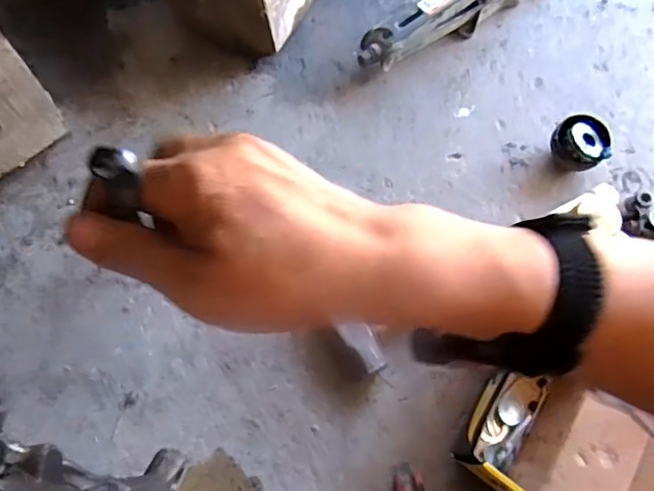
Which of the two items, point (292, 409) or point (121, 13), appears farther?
point (121, 13)

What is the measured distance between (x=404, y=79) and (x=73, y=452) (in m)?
0.629

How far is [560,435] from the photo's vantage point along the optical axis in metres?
0.573

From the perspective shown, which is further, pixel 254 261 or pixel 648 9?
pixel 648 9

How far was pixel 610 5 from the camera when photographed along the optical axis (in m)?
0.884

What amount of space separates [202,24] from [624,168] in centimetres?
59.5

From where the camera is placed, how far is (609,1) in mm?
885

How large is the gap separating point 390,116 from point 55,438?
22.52 inches

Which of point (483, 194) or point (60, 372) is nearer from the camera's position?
point (60, 372)

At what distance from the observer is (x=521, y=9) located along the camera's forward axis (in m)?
0.866

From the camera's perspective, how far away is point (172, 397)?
631 millimetres

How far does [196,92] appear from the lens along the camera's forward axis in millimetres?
809

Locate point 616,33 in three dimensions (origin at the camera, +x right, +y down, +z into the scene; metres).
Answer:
(0.434, -0.317, 0.866)

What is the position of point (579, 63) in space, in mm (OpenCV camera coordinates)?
(366, -263, 838)

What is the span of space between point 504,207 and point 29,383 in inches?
23.96

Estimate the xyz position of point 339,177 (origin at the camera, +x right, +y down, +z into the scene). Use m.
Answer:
(0.017, -0.089, 0.759)

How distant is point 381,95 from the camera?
2.655ft

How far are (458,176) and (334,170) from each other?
164mm

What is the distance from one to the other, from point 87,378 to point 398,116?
514 mm

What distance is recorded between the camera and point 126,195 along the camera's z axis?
231mm

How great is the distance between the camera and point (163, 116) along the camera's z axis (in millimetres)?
789

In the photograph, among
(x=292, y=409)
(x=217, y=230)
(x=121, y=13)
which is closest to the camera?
(x=217, y=230)

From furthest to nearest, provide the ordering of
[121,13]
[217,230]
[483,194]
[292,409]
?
[121,13] > [483,194] > [292,409] > [217,230]
